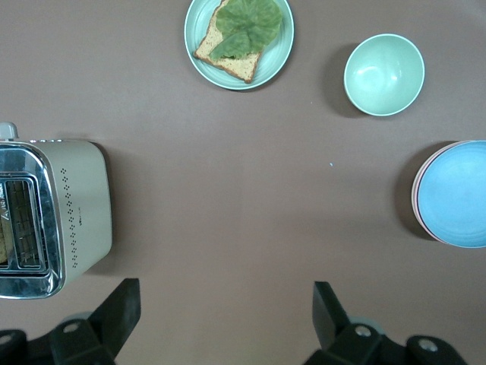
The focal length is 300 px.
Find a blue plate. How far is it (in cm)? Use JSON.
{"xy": [451, 197], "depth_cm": 56.2}
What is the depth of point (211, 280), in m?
0.633
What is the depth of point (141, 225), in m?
0.622
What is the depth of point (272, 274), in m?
0.624
